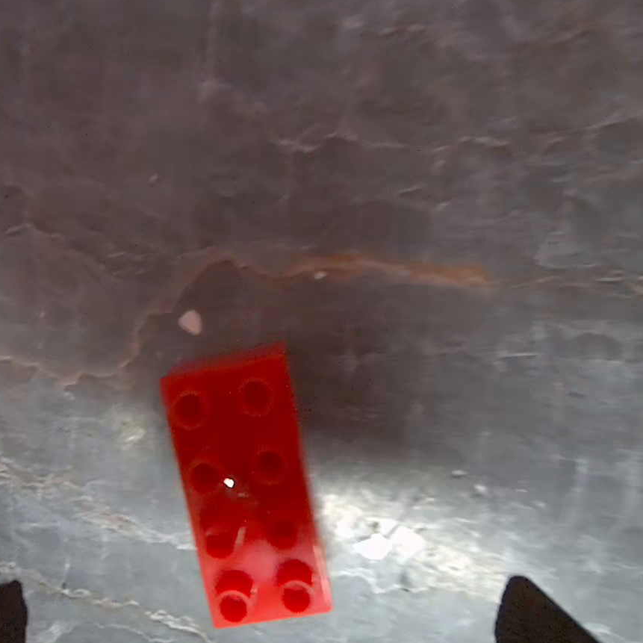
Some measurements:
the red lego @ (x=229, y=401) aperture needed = 3.0 cm.
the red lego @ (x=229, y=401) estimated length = 6.5 cm.
